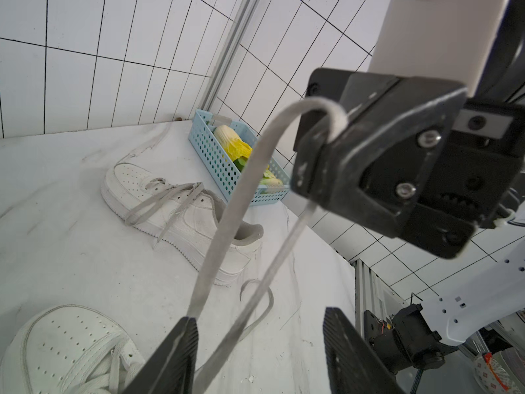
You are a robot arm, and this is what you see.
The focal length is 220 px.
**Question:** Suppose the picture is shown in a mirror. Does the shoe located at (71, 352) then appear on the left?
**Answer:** no

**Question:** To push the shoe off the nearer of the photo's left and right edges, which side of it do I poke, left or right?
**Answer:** right

